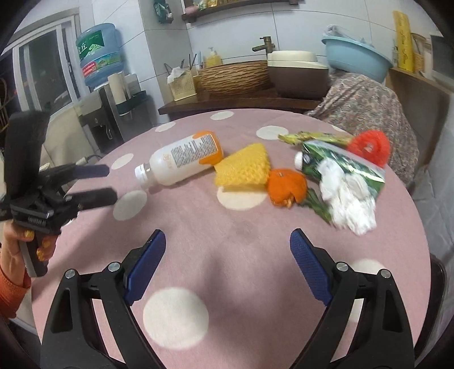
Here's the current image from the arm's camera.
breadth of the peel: 5.1 cm.
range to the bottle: 24.9 cm.
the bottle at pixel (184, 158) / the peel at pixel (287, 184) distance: 14.7 cm.
